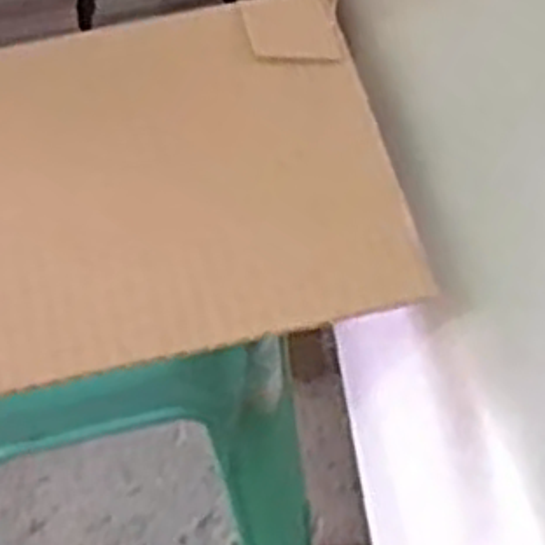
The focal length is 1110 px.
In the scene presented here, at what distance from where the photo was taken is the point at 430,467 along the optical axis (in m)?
0.437

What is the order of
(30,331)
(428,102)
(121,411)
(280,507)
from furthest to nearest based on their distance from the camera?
(280,507), (121,411), (428,102), (30,331)

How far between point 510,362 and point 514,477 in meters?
0.040

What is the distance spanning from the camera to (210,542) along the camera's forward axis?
1171 mm

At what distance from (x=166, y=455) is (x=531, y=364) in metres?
0.841

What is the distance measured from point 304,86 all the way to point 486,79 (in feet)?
0.312

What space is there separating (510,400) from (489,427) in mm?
12

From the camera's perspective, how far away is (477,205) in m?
0.432

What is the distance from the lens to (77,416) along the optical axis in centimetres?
69.2

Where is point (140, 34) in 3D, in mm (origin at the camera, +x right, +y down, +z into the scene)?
(-51, -92, 423)

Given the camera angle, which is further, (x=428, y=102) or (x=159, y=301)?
(x=428, y=102)

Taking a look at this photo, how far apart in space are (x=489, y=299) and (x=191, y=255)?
0.365 feet

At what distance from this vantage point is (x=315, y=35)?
0.427 m

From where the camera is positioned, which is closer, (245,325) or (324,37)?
(245,325)

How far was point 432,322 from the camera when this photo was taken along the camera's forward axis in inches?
16.71

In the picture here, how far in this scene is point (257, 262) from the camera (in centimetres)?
38.6

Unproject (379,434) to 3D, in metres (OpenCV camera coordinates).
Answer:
(0.045, 0.068, 0.484)

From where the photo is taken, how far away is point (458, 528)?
41.7 centimetres

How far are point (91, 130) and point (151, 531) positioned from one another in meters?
0.840

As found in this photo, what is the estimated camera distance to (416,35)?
0.476m

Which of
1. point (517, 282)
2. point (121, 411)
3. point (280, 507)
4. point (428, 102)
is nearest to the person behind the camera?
point (517, 282)

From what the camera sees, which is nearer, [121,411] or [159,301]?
[159,301]

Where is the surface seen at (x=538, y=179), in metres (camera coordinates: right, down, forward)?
(0.105, -0.037, 0.443)
